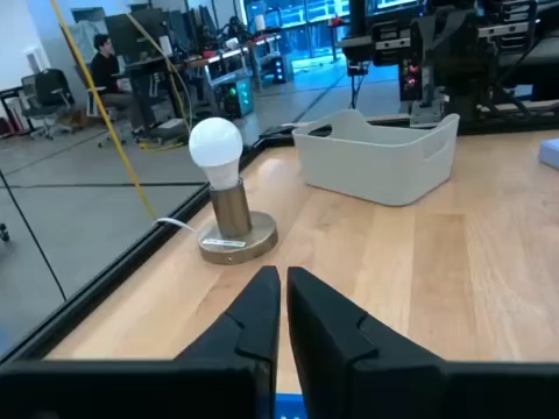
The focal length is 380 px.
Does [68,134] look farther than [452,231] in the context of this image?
Yes

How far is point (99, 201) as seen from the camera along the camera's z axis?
9.783 feet

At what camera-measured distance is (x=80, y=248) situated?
7.448 feet

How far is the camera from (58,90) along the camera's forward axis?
197.75 inches

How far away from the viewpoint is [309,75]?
5.162m

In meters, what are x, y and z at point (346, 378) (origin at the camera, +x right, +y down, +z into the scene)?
(0.011, 0.027, 0.061)

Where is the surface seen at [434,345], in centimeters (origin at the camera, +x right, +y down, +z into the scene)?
(11.5, 10.2, 29.1)

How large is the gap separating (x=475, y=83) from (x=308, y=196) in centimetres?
34.7

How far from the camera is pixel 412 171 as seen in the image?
46.9cm

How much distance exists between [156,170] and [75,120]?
2814mm

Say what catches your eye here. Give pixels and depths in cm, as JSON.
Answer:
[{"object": "desk", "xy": [382, 256], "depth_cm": 39.9}]

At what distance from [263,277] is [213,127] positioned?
32.3 cm

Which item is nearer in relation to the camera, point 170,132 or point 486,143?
point 486,143

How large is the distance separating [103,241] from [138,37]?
7.747ft

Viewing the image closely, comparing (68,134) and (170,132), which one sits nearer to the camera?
(170,132)

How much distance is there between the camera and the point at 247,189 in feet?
2.042

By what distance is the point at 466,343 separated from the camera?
289mm

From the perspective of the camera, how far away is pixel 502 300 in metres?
0.322
